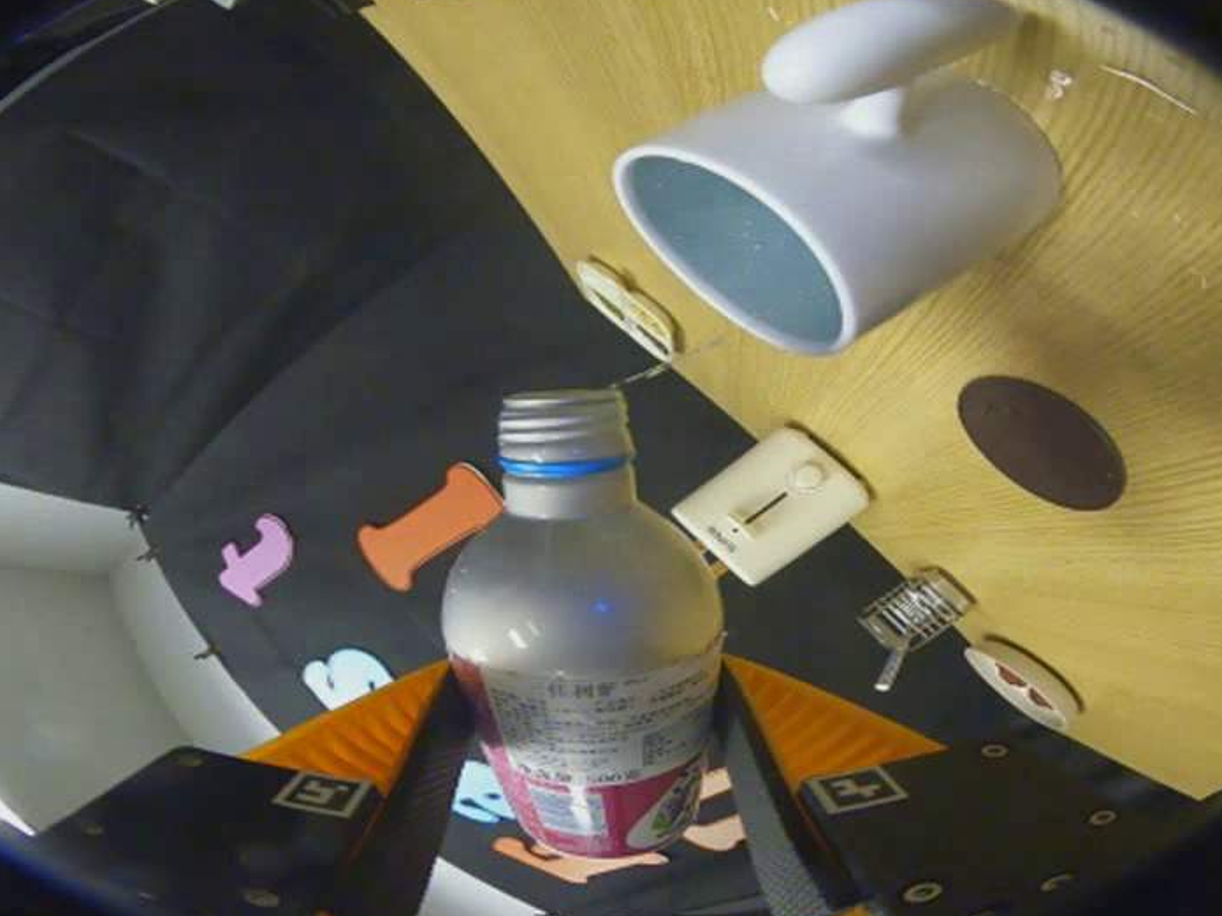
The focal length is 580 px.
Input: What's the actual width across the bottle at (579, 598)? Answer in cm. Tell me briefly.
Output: From the image, the width of the bottle at (579, 598) is estimated at 5.7 cm.
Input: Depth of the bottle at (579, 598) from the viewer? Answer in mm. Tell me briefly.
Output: From the viewpoint of this photo, the bottle at (579, 598) is 101 mm away.
